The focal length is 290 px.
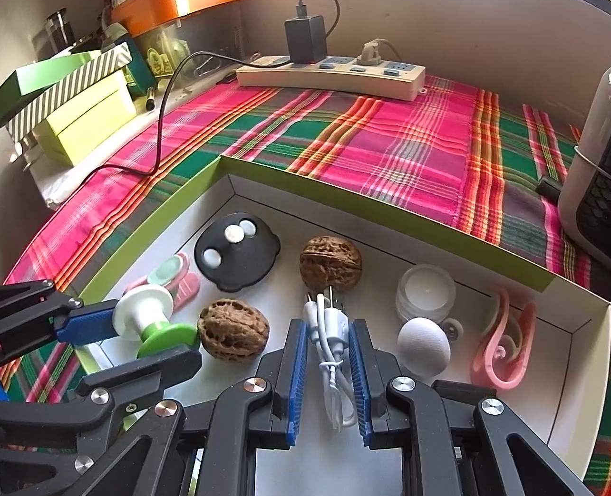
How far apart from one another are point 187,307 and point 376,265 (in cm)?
10.6

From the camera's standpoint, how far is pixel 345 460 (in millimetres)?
96

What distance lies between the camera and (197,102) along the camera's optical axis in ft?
1.195

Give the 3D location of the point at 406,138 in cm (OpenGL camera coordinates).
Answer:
(8.5, 9.4, -22.8)

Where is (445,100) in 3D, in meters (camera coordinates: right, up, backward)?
(0.158, 0.172, -0.279)

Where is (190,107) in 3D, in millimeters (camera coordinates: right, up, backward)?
(-164, 198, -356)

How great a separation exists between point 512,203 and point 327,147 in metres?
0.151

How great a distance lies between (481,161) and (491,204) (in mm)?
55

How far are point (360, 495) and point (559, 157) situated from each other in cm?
32.5

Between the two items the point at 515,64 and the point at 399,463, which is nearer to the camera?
the point at 399,463

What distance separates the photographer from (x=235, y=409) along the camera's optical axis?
0.068m

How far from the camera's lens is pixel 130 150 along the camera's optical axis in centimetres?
30.0

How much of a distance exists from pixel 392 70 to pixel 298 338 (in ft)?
1.019

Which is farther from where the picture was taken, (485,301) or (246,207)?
(246,207)

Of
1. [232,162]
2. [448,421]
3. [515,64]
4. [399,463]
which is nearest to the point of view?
[448,421]

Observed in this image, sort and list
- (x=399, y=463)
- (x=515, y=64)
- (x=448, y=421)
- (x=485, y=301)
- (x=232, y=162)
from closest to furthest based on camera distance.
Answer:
(x=448, y=421), (x=399, y=463), (x=485, y=301), (x=232, y=162), (x=515, y=64)

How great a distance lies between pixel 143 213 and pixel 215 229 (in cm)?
11.3

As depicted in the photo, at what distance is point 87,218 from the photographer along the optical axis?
9.07 inches

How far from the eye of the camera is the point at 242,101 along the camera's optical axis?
13.08 inches

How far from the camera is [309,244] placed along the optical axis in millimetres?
140

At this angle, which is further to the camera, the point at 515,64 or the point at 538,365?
the point at 515,64

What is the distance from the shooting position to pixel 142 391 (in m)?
0.086

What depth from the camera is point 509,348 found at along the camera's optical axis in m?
0.097
